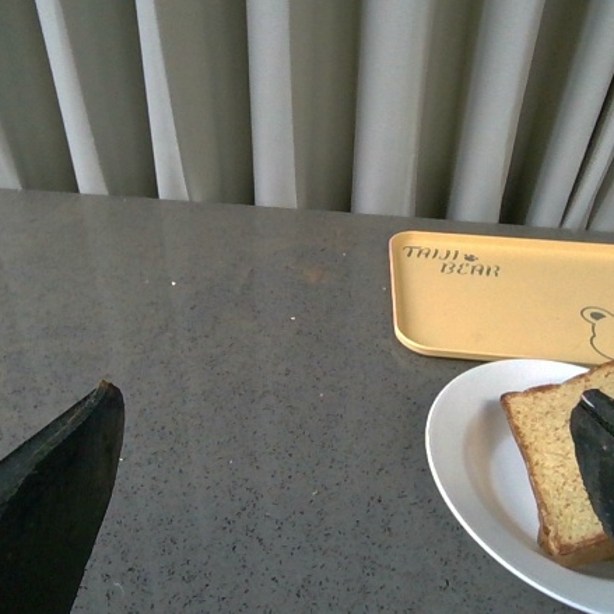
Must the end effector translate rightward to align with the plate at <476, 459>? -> yes
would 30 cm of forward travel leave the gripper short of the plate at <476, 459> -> no
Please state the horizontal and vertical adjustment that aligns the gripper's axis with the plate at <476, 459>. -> right 11.7 cm / down 22.4 cm
